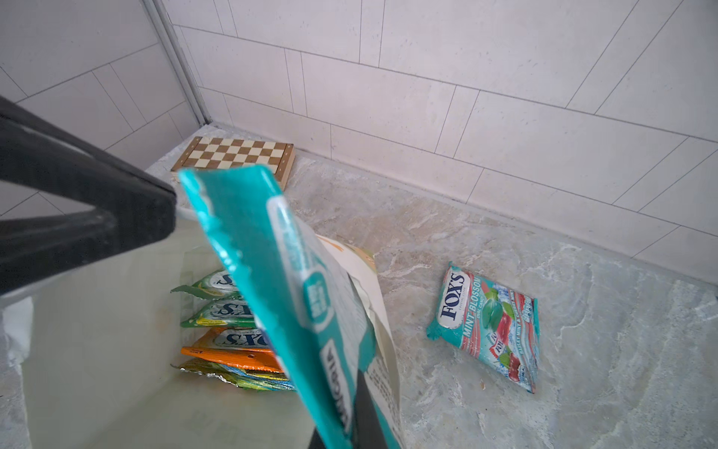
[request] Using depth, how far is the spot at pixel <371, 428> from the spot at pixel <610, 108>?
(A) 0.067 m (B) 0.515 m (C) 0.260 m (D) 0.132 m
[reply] (B) 0.515 m
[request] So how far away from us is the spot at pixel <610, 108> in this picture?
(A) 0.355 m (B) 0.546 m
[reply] (A) 0.355 m
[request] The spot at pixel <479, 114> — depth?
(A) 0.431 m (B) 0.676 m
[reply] (A) 0.431 m
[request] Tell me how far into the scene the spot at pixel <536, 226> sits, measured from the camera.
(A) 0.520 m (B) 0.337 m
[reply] (A) 0.520 m
